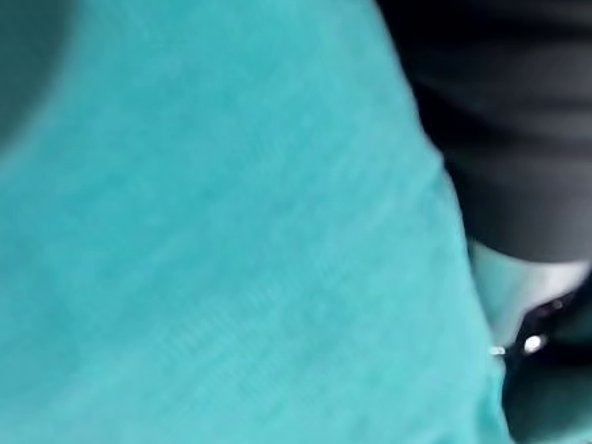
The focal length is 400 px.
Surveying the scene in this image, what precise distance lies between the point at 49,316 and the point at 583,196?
0.268 feet

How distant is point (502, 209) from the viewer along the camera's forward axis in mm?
74

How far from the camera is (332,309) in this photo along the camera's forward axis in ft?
0.21

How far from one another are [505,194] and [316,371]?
4.6 centimetres

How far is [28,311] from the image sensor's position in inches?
1.88

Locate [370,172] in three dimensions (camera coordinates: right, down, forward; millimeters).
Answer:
(11, -7, 57)

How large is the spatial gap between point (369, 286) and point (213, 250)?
0.083 feet

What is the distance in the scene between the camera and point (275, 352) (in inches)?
2.36

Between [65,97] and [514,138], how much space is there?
2.57 inches

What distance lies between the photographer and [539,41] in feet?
0.18

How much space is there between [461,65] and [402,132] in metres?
0.02

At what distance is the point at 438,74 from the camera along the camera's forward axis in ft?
0.22

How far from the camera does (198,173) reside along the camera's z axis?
2.05 inches

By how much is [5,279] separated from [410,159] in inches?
2.08

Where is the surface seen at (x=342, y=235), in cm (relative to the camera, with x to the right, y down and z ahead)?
(0.7, 0.2, 6.0)

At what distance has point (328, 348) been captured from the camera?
64mm

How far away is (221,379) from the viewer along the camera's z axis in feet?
0.18

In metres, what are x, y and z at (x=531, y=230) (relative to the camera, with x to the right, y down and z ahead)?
(0.045, 0.002, 0.074)
